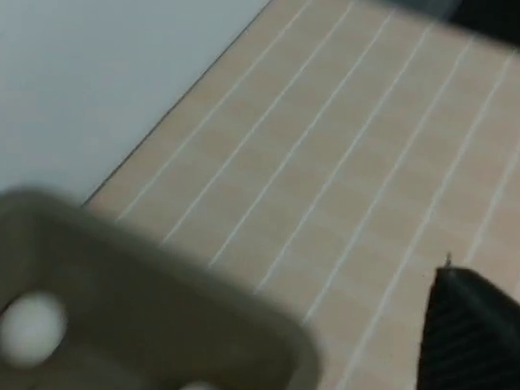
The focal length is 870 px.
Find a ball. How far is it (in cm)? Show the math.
Position in the image: (32, 324)
Edges: (6, 360), (55, 298)
Apparent span = sqrt((55 - 6)^2 + (360 - 298)^2) = 79 px
Physical span: about 4.8 cm
Distance = focal length * physical span / apparent span = 870 * 4.8 / 79 = 52.9 cm
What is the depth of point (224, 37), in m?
0.81
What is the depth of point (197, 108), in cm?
76.3
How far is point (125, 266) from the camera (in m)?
0.52
